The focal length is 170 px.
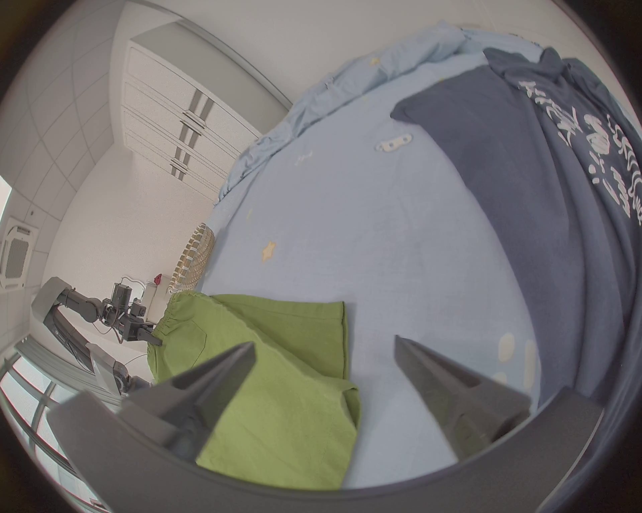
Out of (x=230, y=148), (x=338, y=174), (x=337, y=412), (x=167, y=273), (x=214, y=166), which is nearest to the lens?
(x=337, y=412)

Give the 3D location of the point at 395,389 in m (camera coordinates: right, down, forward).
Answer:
(0.047, 0.082, 0.087)

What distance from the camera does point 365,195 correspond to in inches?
7.14

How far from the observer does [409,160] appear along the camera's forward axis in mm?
161

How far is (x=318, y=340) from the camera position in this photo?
13.5 cm

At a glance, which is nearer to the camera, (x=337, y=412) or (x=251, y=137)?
(x=337, y=412)

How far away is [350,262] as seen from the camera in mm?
156

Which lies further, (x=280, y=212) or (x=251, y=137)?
(x=251, y=137)

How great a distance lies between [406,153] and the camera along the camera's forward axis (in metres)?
0.17

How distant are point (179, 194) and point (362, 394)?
291.6 cm

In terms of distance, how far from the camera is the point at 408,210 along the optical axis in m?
0.14

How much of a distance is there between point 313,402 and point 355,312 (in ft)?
0.26

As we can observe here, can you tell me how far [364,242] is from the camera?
15.6cm

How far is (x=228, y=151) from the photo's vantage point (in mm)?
1305

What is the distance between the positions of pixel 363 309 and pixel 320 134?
0.43 metres

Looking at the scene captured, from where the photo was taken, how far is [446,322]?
3.42 inches

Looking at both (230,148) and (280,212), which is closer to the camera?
(280,212)

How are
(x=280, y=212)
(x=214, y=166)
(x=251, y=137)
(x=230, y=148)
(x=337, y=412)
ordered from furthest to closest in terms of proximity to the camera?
(x=214, y=166) > (x=230, y=148) > (x=251, y=137) > (x=280, y=212) > (x=337, y=412)

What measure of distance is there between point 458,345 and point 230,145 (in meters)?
1.77

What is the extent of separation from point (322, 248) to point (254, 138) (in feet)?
4.72

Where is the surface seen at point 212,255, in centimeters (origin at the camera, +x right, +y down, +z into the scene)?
(-34.6, -0.7, 50.7)

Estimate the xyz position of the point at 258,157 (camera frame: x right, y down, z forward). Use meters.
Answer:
(-0.277, -0.460, 0.698)

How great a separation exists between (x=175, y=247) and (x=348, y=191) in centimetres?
321.5
